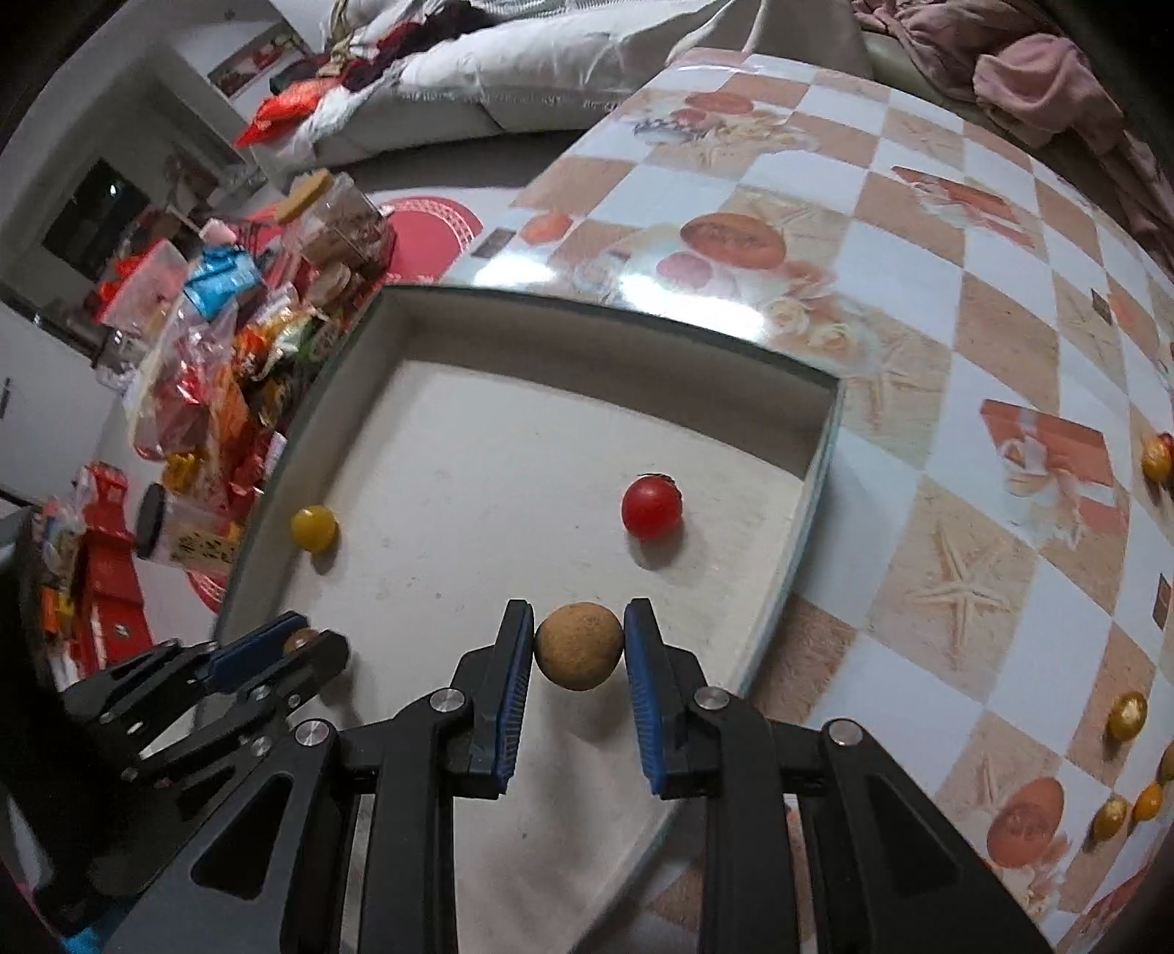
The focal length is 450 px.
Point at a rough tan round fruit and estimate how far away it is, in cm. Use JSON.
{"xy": [580, 646], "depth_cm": 11.8}
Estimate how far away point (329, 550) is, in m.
0.20
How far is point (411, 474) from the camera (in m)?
0.19
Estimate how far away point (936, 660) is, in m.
0.11
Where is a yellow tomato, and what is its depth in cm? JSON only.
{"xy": [314, 527], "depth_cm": 18.1}
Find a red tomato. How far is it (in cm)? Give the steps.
Position in the image: (651, 507)
Endpoints: (652, 473), (652, 543)
Apparent size = 543 - 473 = 70 px
Actual size ≈ 2.2 cm
Depth = focal length · actual size / apparent size = 450 · 2.2 / 70 = 14.1 cm
